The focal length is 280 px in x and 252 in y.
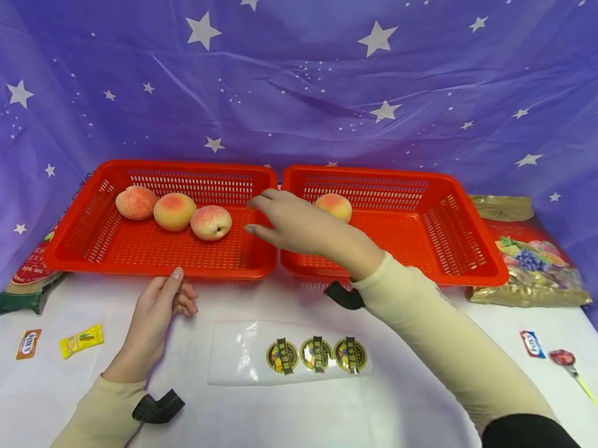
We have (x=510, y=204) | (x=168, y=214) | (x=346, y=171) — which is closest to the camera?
(x=168, y=214)

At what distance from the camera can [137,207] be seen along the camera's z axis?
20.15 inches

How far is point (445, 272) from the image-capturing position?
1.850 ft

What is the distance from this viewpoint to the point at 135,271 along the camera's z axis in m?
0.480

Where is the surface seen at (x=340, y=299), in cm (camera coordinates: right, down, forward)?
(5.1, 10.5, 36.6)

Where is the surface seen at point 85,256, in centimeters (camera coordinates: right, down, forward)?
(-36.0, 6.1, 44.2)

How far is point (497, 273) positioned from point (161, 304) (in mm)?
491

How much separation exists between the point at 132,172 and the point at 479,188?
75.8 cm

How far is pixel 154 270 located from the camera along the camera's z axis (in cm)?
49.4

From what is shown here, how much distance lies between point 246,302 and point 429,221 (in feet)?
1.366

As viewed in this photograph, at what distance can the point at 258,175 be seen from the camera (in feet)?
1.825

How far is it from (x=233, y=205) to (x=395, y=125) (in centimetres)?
35.4

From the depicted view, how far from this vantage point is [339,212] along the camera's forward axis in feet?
1.819

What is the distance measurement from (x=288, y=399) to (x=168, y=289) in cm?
23.8

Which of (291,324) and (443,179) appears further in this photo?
(443,179)

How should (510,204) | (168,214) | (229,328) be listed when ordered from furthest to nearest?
(510,204) → (168,214) → (229,328)

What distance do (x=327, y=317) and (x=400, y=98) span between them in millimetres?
421

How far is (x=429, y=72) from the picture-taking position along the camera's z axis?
17.92 inches

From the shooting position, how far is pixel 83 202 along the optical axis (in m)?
0.449

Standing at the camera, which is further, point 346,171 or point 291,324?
point 346,171

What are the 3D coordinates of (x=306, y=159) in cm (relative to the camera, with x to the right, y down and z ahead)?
(1.4, -14.8, 59.7)

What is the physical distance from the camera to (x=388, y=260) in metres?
0.307

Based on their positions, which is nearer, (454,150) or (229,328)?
(229,328)
